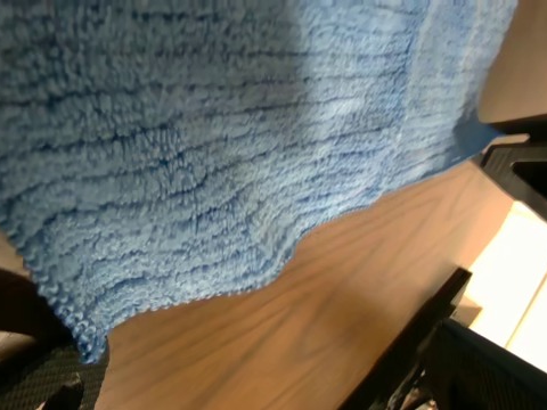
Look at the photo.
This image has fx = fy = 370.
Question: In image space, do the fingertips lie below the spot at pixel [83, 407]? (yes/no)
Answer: No.

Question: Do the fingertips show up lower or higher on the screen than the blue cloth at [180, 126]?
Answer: The fingertips are lower in the image.

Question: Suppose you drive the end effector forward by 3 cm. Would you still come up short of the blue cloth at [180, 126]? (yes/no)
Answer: No

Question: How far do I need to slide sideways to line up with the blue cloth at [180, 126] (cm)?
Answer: Roughly 1.8 cm left.

